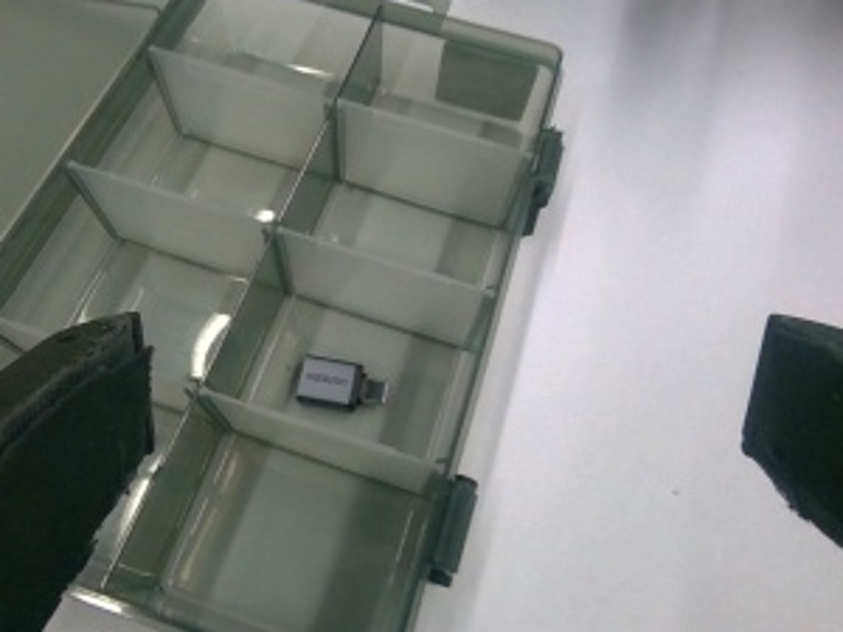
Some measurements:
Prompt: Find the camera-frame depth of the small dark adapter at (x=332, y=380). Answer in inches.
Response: 7.4 inches

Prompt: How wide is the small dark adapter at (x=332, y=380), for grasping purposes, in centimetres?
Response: 1.4 centimetres

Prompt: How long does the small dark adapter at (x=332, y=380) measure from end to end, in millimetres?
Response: 27 millimetres

